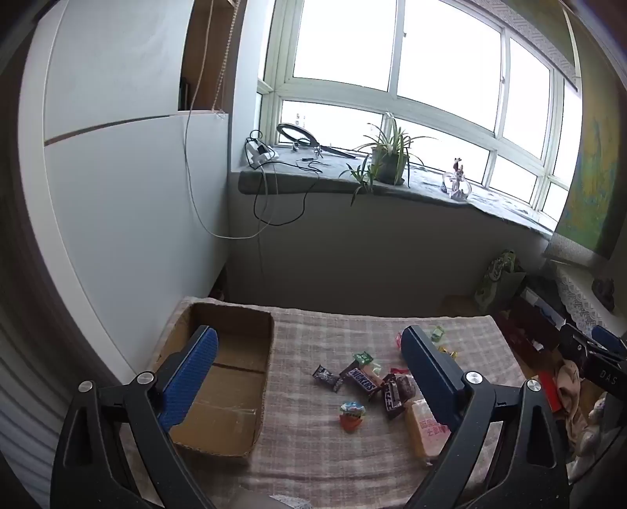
What's the depth of point (484, 175) in this frame?
A. 55.8 in
B. 32.7 in
C. 162.7 in
D. 95.3 in
=> A.
So how far is point (146, 313) from point (173, 285)?
A. 7.4 in
B. 12.3 in
C. 4.5 in
=> C.
please estimate depth for point (173, 285)
A. 9.6 in
B. 18.5 in
=> B.
Find the distance between point (279, 266) and the camera.
A. 9.8 in
B. 5.2 in
C. 18.7 in
D. 35.5 in
=> D.
For this image, determine the depth of point (146, 313).
A. 14.3 in
B. 9.6 in
C. 6.5 in
=> A.
Of point (272, 388) and point (491, 287), which one is farther from the camera?
A. point (272, 388)
B. point (491, 287)
=> B.
distance point (491, 287) and point (279, 266)
A. 66.2 in
B. 36.8 in
=> B.
